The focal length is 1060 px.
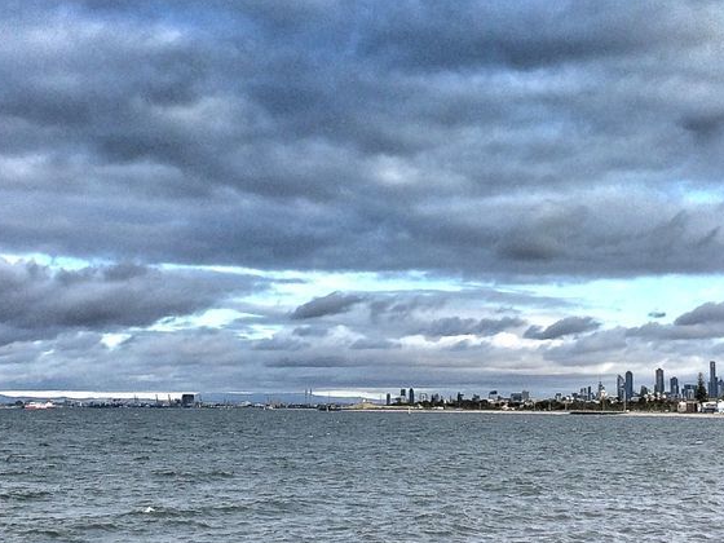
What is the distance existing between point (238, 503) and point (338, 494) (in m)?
5.32

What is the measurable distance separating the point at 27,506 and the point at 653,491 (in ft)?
76.9

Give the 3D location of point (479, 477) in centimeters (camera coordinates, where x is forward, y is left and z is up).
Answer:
(5382, -596, -1028)

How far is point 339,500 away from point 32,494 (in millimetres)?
13472

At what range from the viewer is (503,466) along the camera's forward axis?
65.3 m

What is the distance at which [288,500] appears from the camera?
4131 cm

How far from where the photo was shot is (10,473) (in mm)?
59833

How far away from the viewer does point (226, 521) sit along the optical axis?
3364 cm

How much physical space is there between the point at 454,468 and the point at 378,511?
27806 millimetres

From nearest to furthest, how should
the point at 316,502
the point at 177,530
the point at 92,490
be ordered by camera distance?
the point at 177,530 < the point at 316,502 < the point at 92,490

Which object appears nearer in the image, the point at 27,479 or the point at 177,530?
the point at 177,530

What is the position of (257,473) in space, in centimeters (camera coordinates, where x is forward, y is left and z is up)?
(5986, 548, -1095)

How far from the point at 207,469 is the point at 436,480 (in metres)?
16.7

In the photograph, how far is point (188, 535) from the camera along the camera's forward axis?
30.0 meters

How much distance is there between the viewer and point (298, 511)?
121 feet

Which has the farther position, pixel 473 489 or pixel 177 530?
pixel 473 489

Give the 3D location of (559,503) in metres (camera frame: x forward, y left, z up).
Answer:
(37.32, -6.93, -8.07)

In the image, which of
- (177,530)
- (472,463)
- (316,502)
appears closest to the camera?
(177,530)

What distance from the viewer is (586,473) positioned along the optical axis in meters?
55.9

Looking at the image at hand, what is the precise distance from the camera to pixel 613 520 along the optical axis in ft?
102

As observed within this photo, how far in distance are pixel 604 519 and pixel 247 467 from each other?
37.6 meters

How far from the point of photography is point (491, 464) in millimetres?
67066

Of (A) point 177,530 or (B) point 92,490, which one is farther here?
(B) point 92,490
